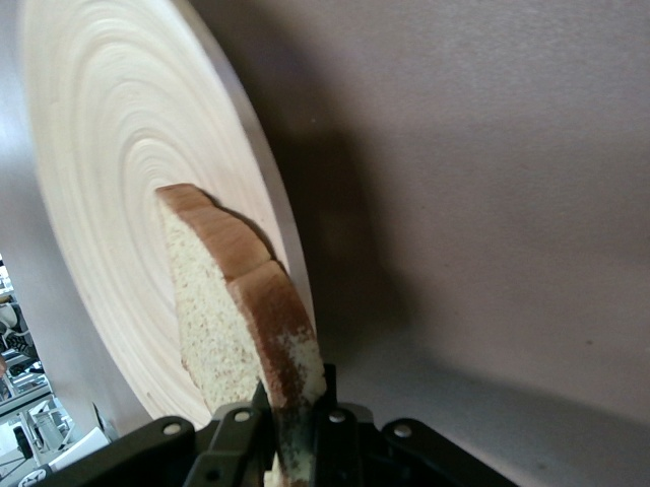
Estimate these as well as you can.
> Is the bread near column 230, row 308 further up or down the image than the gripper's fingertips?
up
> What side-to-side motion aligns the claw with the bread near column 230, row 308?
2.2 cm left
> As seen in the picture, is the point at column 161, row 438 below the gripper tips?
yes
